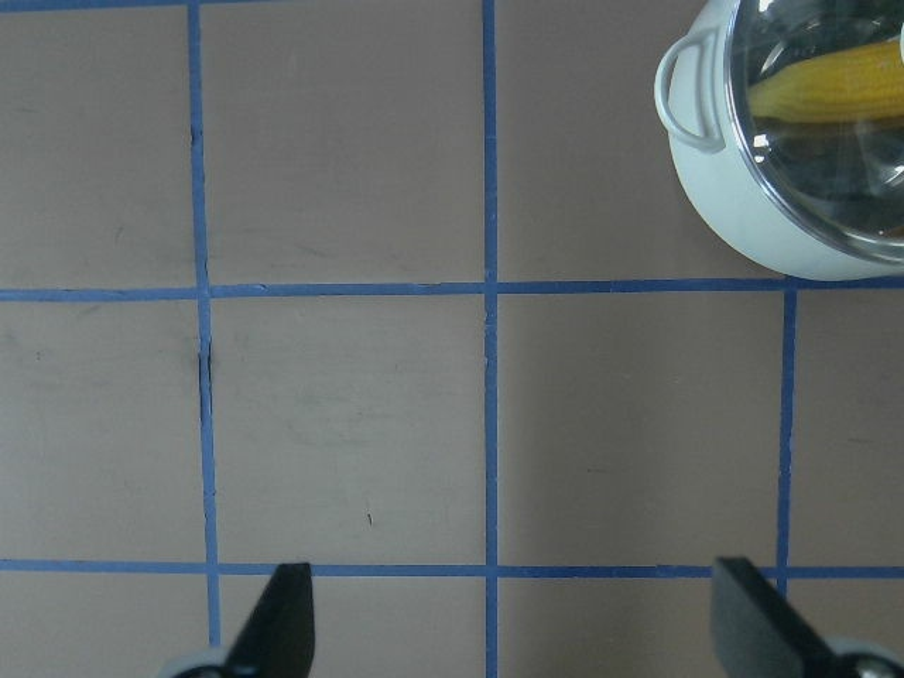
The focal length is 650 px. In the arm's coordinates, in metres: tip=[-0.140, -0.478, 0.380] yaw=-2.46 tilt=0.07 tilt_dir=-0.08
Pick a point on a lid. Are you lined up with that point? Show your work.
Lid: pixel (814, 67)
Where the gripper would land: (495, 384)
Offset right in the image ≈ 0.212 m
Offset up in the image ≈ 0.221 m
Image right, in the arm's axes = (cos(yaw), sin(yaw)) = (cos(-2.46), sin(-2.46)) = (-0.777, -0.630)
Image up, in the arm's axes = (-sin(yaw), cos(yaw)) = (0.630, -0.777)
Move = offset right × image right + offset up × image up = 0.212 × (-0.777, -0.630) + 0.221 × (0.630, -0.777) = (-0.025, -0.305) m
Target = tip + move = (-0.140, -0.478) + (-0.025, -0.305) = (-0.165, -0.783) m
Distance to move = √((-0.025)² + (-0.305)²) = 0.306 m
Lined up (within 0.02 m)? 0.306 ≥ 0.02, so no
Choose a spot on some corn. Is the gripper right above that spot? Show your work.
Corn: pixel (849, 85)
Where the gripper would land: (495, 384)
Offset right in the image ≈ 0.231 m
Offset up in the image ≈ 0.208 m
Image right, in the arm's axes = (cos(yaw), sin(yaw)) = (cos(-2.46), sin(-2.46)) = (-0.777, -0.630)
Image up, in the arm's axes = (-sin(yaw), cos(yaw)) = (0.630, -0.777)
Move = offset right × image right + offset up × image up = 0.231 × (-0.777, -0.630) + 0.208 × (0.630, -0.777) = (-0.048, -0.307) m
Target = tip + move = (-0.140, -0.478) + (-0.048, -0.307) = (-0.188, -0.785) m
Distance to move = √((-0.048)² + (-0.307)²) = 0.311 m
Lined up (within 0.02 m)? 0.311 ≥ 0.02, so no
